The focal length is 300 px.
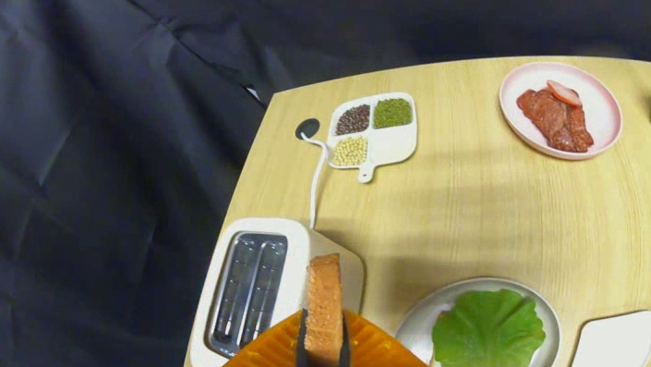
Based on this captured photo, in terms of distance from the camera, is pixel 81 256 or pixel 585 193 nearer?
pixel 585 193

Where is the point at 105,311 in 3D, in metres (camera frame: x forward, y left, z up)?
(0.586, 0.595, -0.389)

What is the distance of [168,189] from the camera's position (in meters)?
0.855

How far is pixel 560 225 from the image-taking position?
0.963ft

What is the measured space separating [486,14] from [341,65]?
42.4 centimetres

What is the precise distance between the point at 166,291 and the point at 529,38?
118.3 cm

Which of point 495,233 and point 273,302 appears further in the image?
point 495,233

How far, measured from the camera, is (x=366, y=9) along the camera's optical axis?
0.547 m

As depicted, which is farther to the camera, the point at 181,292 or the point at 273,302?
the point at 181,292

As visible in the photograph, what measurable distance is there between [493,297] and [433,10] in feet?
1.906

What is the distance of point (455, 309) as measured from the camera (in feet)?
0.965

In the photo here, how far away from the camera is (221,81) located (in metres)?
0.869

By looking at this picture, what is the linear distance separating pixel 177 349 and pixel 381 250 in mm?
794

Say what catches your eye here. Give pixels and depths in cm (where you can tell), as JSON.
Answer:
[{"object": "empty white tray", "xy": [611, 355]}, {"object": "grey plate", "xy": [413, 324], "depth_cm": 30.7}, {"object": "wooden table", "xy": [537, 216], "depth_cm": 31.5}, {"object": "white toaster", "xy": [242, 290], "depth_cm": 27.6}]

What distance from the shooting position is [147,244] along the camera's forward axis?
0.758 meters

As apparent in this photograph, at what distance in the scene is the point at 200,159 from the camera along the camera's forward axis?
0.913 metres

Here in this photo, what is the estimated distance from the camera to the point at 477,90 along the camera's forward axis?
0.455m

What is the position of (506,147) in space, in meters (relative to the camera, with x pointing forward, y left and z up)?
(0.383, -0.263, 0.062)
